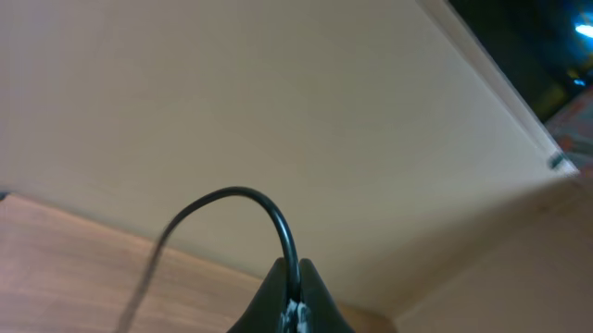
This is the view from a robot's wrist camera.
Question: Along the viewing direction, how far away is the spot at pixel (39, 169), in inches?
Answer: 22.9 inches

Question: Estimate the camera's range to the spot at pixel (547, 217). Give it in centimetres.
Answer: 87.4 centimetres

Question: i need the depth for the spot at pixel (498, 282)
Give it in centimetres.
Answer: 89.1 centimetres

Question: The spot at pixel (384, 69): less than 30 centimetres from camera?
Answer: no

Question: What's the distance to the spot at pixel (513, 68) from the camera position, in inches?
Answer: 88.1 inches

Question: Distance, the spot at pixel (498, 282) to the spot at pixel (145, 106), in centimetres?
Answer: 105.0 centimetres

